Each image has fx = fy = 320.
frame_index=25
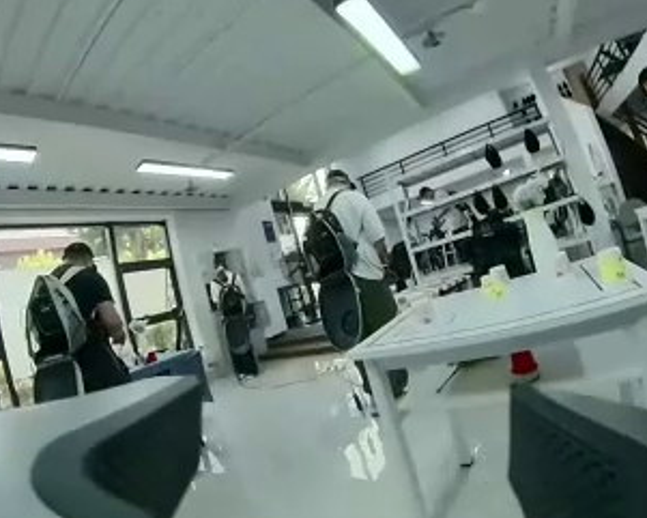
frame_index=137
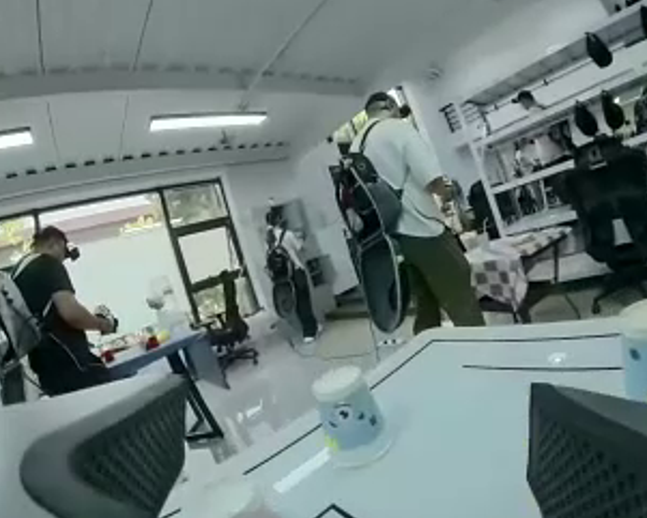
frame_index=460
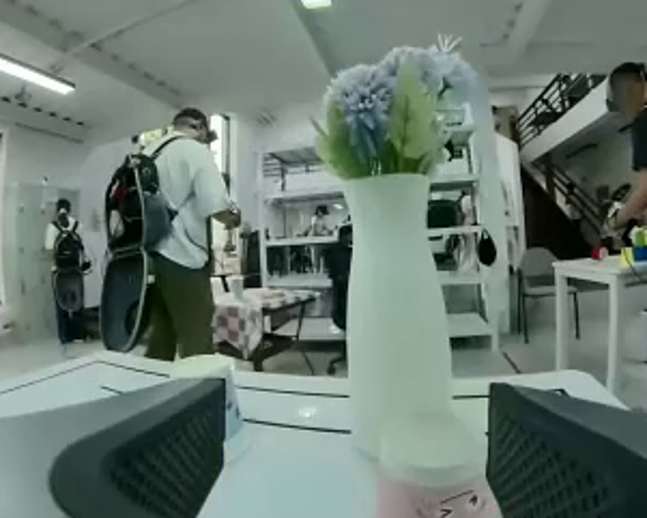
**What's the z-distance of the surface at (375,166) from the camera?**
0.25 m

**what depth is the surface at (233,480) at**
0.24 m

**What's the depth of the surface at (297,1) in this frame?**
1.97 m

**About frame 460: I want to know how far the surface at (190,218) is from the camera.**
1.44 m

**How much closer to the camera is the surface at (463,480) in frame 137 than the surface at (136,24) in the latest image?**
1.93 m

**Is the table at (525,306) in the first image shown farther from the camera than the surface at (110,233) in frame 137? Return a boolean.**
False

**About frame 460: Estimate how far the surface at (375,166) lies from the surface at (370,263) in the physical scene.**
0.08 m

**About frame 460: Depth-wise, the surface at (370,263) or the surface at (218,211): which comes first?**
The surface at (370,263)

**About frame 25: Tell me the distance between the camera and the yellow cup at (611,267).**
0.59 m

